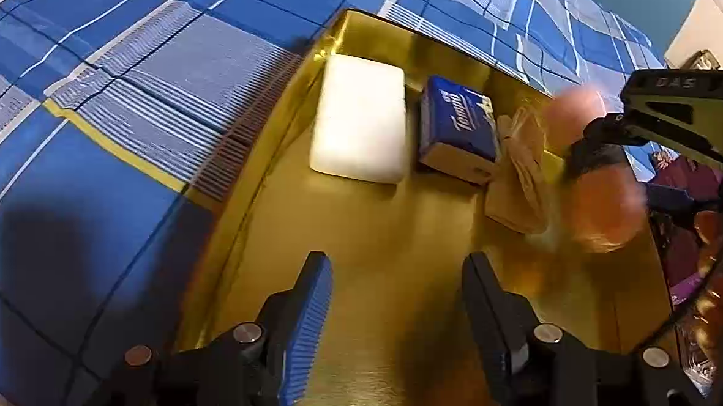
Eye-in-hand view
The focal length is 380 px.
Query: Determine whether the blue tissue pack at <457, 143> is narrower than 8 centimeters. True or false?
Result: true
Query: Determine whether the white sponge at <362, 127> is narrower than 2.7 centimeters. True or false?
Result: false
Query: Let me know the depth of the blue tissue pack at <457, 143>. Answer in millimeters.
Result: Somewhere near 231 millimeters.
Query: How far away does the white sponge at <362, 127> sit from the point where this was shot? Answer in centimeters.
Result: Approximately 23.0 centimeters.
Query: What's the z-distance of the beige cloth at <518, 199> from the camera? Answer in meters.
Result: Approximately 0.246 meters.
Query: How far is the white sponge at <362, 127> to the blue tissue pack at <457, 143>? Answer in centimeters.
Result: Close to 6.0 centimeters.
